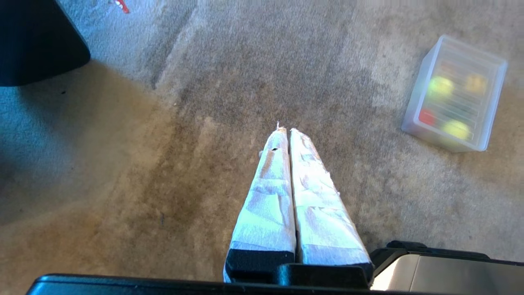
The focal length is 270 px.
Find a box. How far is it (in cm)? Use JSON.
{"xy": [413, 106], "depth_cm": 66.8}
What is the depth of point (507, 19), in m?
0.797
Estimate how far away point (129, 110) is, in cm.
67.5
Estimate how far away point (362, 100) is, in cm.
70.8
